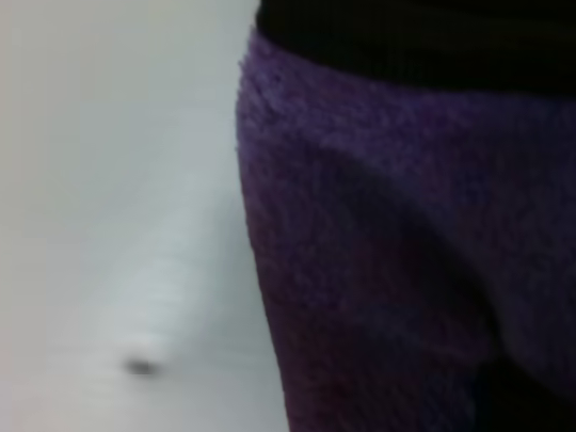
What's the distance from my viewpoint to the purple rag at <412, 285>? Roughly 12.1 centimetres
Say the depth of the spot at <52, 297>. Roughly 12.9 centimetres
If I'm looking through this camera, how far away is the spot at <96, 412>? Roughly 13.7 centimetres
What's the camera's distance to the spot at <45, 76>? Roughly 11.3 centimetres
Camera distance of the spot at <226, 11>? Roughly 10.9 centimetres
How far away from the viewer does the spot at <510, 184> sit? Roughly 11.5 centimetres
